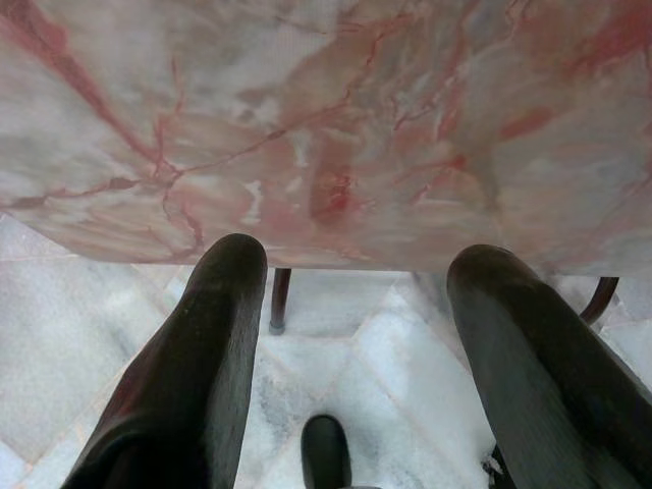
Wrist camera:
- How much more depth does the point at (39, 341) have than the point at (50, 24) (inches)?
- 19.9 inches.
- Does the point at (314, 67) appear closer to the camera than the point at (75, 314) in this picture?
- Yes.
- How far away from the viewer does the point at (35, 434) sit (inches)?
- 24.1 inches.
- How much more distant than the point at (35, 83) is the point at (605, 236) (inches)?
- 5.8 inches.
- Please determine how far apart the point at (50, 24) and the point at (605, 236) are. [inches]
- 14.1 inches.
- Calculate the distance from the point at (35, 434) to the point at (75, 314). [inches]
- 7.1 inches.
